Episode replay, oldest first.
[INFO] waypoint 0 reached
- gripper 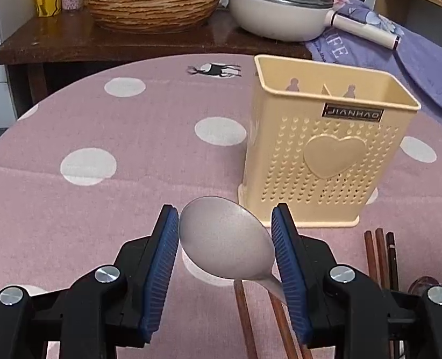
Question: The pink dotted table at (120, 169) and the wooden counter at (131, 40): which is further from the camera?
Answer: The wooden counter

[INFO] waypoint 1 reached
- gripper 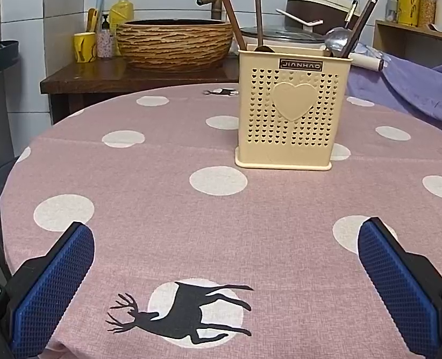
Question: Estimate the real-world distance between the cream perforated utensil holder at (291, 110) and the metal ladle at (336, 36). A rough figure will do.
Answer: 0.12m

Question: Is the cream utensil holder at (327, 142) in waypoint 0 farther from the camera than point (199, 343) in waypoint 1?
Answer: Yes

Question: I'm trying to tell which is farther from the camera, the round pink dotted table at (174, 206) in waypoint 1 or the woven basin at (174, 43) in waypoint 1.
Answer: The woven basin

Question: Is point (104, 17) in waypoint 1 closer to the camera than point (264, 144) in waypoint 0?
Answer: No

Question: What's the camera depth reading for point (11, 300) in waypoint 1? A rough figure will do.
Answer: 0.07m

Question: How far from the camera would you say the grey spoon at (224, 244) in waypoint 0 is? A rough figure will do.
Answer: 0.11m

